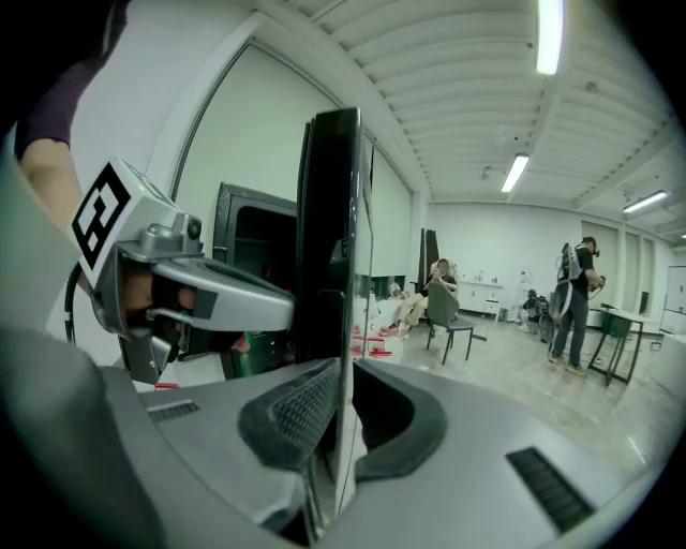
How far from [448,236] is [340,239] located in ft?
15.052

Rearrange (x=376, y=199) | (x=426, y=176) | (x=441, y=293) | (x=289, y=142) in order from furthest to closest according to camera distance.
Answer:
(x=426, y=176) → (x=376, y=199) → (x=441, y=293) → (x=289, y=142)

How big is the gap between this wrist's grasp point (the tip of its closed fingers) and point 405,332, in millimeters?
2415

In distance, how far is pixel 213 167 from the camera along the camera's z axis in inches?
23.89

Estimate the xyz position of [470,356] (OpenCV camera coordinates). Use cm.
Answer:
(154.8, 98.8, 162.1)

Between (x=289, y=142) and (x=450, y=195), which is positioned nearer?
(x=289, y=142)

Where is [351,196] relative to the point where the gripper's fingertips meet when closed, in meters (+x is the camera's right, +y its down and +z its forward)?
(0.010, -0.106, -0.007)

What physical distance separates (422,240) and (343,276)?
3.785 m

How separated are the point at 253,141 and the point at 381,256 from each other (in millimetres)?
2004

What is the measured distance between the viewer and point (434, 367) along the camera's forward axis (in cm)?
147.9

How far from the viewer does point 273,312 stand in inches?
4.60

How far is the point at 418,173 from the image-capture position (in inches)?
111.30

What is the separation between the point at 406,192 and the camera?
10.043 feet

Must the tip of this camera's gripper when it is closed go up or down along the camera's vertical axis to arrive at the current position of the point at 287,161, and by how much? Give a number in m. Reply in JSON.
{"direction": "up", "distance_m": 0.870}

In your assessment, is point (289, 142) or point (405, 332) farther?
point (405, 332)

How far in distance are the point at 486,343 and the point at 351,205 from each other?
2.971 meters

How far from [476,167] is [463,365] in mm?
3470

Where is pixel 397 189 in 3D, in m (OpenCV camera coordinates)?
(0.908, -1.574, 2.615)

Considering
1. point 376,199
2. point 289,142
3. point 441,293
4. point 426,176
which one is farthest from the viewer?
point 426,176

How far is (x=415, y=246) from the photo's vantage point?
3.390 metres

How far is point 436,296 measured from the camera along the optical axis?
1.610 metres

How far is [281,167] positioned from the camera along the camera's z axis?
0.935m

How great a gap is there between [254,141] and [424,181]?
365.1 cm

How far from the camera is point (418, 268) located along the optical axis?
340.1 centimetres

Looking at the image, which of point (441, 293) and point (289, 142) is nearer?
point (289, 142)

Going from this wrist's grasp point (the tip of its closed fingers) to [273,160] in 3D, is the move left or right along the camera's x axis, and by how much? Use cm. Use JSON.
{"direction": "left", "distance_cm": 46.9}

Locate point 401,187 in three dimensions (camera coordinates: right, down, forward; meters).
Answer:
(1.059, -1.735, 2.790)
